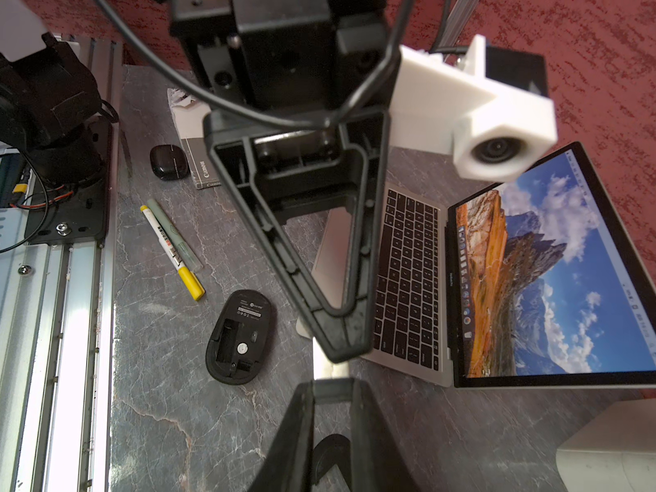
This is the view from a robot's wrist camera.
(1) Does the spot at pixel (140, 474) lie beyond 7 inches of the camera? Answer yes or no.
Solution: yes
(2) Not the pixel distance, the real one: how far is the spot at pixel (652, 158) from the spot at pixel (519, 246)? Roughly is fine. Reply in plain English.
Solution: Between the spot at pixel (652, 158) and the spot at pixel (519, 246), the distance is 11 inches.
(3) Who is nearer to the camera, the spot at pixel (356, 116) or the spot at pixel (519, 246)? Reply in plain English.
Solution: Measured from the camera, the closer of the spot at pixel (356, 116) and the spot at pixel (519, 246) is the spot at pixel (356, 116).
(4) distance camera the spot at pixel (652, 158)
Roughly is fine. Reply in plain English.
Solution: The spot at pixel (652, 158) sits 17 inches from the camera.
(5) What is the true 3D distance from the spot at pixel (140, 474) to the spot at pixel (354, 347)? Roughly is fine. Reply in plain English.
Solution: A string stretched from the spot at pixel (140, 474) to the spot at pixel (354, 347) would measure 11 inches.
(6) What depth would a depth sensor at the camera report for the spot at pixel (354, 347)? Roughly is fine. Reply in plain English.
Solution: In camera coordinates, the spot at pixel (354, 347) has a depth of 4 inches.
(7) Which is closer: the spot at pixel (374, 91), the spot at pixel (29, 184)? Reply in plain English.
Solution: Weighing the spot at pixel (374, 91) against the spot at pixel (29, 184) for camera distance, the nearer is the spot at pixel (374, 91).
